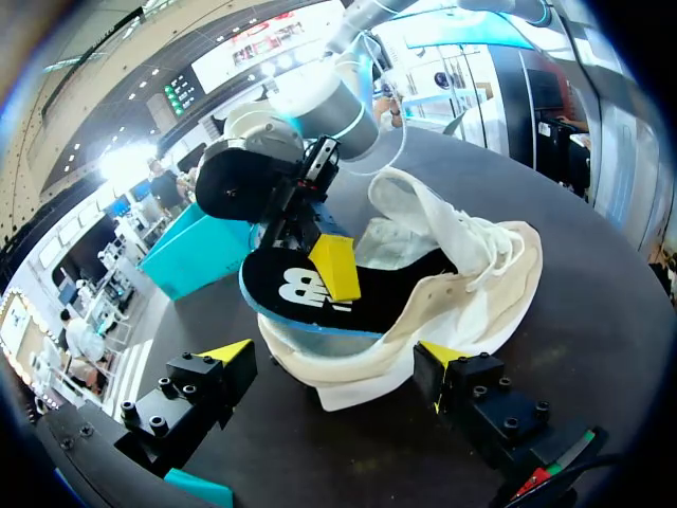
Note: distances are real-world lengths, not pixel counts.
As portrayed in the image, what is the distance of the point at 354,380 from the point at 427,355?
0.262ft

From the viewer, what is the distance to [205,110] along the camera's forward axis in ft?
15.203

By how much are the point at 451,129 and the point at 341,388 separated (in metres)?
1.120

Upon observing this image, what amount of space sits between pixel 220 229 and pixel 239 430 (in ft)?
1.128

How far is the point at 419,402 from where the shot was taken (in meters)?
0.158

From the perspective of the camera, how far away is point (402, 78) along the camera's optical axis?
3.446 metres

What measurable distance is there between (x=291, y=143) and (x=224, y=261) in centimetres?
30.8

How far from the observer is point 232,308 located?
363 millimetres

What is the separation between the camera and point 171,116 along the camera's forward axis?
14.158 ft

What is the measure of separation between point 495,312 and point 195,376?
196 mm

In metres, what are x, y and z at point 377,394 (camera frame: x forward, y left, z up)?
(0.168, -0.036, -0.118)

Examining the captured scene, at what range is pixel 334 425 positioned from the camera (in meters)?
0.168

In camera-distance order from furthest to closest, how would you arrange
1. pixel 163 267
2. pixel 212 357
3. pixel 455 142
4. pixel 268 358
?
1. pixel 455 142
2. pixel 163 267
3. pixel 268 358
4. pixel 212 357

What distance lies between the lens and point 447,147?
531 mm

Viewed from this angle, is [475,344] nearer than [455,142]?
Yes

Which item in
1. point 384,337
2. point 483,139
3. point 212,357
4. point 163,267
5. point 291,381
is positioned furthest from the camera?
point 483,139

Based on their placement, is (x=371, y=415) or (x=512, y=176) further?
(x=512, y=176)

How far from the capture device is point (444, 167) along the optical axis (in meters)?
0.446

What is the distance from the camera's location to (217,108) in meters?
4.721

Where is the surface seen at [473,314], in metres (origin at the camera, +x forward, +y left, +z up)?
(0.141, -0.102, -0.041)

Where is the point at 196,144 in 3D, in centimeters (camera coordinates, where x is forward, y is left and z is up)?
(506.7, 416.8, 342.3)

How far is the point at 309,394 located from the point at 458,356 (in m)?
0.177

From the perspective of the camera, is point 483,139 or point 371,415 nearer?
point 371,415
